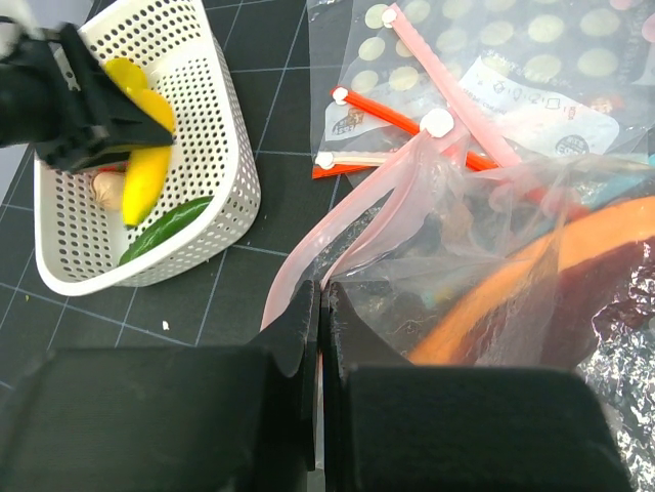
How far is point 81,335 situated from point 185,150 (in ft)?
0.80

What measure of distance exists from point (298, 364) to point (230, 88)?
37.7cm

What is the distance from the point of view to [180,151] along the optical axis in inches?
18.67

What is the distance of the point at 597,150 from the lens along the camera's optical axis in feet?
1.00

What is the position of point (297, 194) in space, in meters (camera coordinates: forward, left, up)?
(0.402, 0.032, 0.051)

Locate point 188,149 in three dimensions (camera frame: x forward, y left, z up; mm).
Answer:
(470, 165, 113)

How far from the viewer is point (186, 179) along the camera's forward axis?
1.498ft

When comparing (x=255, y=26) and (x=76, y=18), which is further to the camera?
(x=76, y=18)

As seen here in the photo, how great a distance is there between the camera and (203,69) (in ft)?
1.66

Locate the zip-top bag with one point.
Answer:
[450, 247]

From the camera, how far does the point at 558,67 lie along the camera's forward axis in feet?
1.11

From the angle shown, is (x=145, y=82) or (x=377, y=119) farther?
(x=145, y=82)

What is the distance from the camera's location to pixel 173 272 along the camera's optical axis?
39.6 centimetres

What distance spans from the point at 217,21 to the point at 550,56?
414 mm

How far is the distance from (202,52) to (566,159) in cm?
44.5

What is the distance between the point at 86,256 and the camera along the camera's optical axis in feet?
1.39

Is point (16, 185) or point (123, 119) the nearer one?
point (123, 119)

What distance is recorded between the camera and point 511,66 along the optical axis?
13.95 inches
